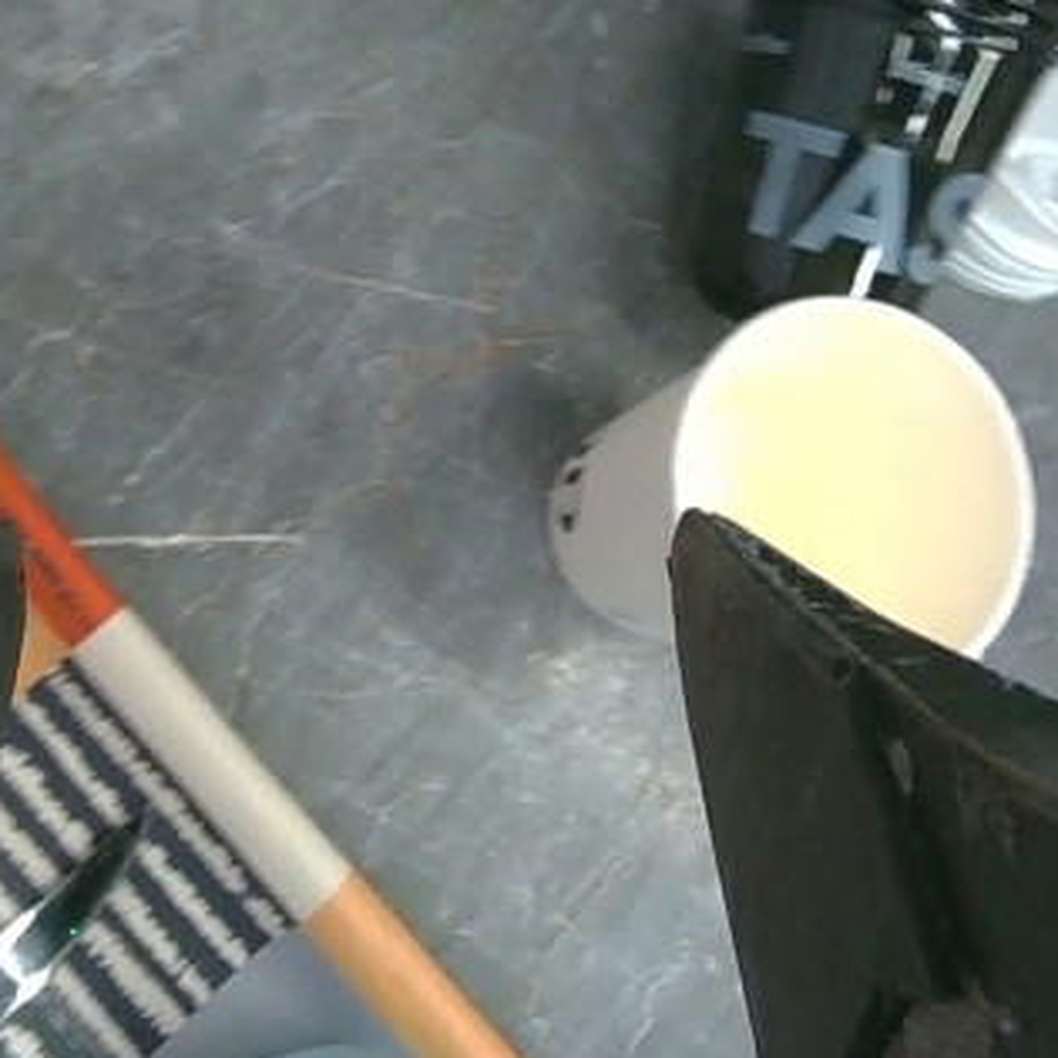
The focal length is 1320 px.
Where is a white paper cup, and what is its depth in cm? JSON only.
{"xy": [844, 424], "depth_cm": 31.3}
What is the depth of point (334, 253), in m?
0.387
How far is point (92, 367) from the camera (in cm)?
36.5
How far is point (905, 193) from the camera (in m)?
0.341
